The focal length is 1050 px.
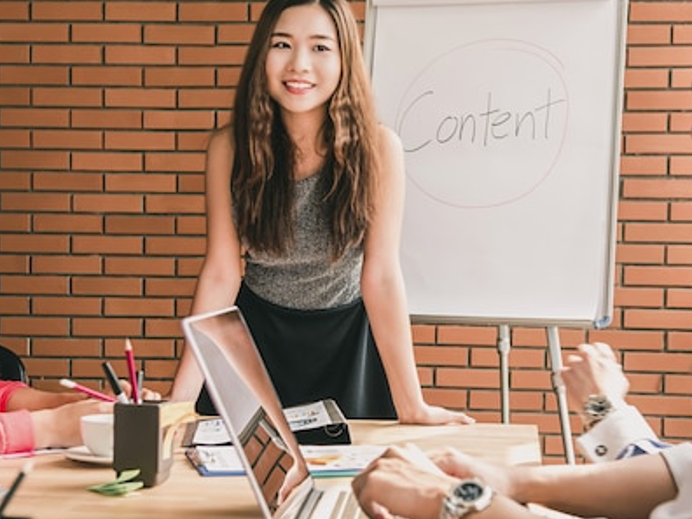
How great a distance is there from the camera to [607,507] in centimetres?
139

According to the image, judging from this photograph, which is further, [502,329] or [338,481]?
[502,329]

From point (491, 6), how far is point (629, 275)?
3.72 ft

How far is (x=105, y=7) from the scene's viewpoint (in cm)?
367

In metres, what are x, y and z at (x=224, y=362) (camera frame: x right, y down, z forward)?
(-0.14, 0.12, 1.20)

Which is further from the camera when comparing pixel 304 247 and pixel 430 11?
pixel 430 11

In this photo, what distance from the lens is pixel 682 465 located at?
1.41 meters

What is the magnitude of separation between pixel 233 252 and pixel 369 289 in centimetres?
32

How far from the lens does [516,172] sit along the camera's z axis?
283 cm

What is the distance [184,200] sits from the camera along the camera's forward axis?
368 centimetres

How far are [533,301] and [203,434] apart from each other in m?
1.23

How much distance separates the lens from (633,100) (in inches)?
139

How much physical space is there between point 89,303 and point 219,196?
5.11 feet

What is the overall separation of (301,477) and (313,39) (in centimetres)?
125

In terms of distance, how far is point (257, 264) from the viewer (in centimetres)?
243

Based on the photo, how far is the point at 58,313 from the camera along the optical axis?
3717mm

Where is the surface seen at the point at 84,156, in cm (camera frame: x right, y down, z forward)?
(-92, -36, 370)

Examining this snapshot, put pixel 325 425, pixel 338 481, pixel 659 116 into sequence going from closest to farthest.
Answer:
pixel 338 481 < pixel 325 425 < pixel 659 116

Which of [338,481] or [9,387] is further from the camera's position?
[9,387]

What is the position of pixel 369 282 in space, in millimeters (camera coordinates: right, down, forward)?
(51, 49, 2253)

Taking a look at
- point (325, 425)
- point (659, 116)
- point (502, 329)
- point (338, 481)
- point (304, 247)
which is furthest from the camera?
point (659, 116)

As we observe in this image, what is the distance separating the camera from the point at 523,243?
2.82 m

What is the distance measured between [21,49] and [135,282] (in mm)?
907
